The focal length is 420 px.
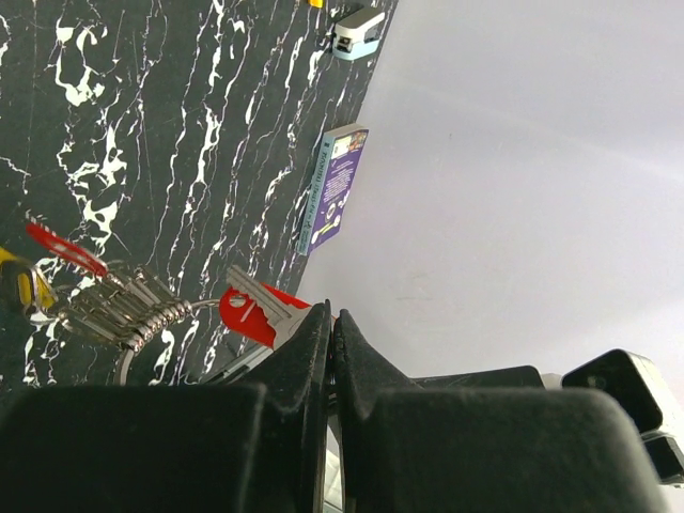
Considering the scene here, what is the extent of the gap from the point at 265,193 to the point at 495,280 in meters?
0.443

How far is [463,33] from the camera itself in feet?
2.231

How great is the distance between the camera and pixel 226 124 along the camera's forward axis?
0.367 meters

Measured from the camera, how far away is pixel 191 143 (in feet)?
1.098

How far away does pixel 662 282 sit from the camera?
65.7 cm

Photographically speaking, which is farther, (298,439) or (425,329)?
(425,329)

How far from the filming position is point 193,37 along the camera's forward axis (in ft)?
0.951

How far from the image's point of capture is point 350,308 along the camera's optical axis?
805mm

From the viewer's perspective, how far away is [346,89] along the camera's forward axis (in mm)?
604

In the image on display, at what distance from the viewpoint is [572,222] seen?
2.228 feet

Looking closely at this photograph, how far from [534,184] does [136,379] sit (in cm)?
64.0

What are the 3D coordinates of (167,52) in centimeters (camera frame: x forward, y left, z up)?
(27.3, 11.0, 13.6)

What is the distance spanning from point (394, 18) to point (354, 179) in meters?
0.272

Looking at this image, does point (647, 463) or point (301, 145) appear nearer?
point (647, 463)

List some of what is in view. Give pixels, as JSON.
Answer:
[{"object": "keyring", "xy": [198, 307]}, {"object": "red-headed key", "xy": [257, 309]}]

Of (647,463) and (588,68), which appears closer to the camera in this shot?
(647,463)

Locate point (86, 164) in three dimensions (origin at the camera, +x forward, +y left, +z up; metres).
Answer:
(0.249, 0.149, 0.057)

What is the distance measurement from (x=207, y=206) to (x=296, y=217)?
0.242m
